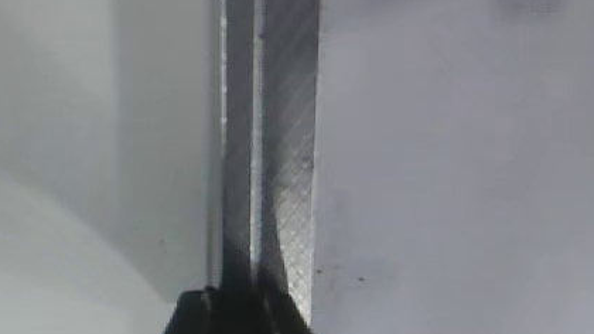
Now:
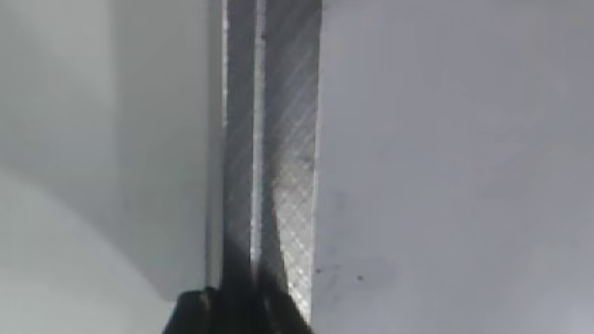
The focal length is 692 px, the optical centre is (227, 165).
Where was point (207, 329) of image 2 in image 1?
on the gripper
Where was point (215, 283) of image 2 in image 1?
on the gripper
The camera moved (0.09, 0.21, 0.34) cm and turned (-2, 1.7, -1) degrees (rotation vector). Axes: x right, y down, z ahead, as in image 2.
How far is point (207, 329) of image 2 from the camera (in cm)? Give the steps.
In image 1: it moves with the camera, so can't triangulate
Depth by eye ≈ 10.1 cm
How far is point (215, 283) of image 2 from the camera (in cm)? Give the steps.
In image 1: it moves with the camera, so can't triangulate
Depth by eye ≈ 11.9 cm
